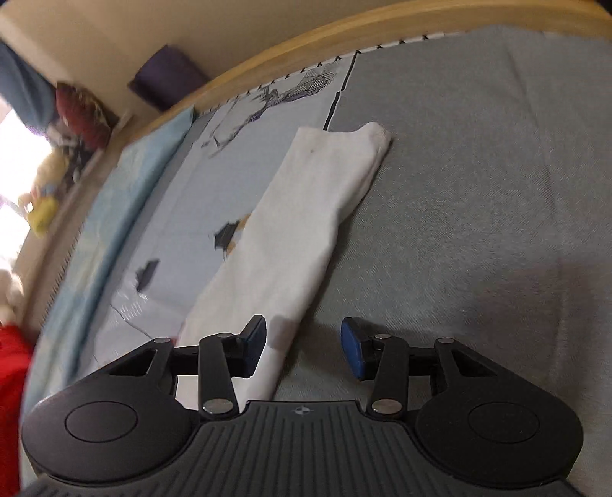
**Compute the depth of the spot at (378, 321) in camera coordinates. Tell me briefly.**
Estimated at 154 millimeters.

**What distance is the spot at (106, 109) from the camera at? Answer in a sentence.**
I'd say 913 millimeters.

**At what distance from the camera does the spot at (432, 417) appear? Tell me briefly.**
Estimated at 51 millimeters.

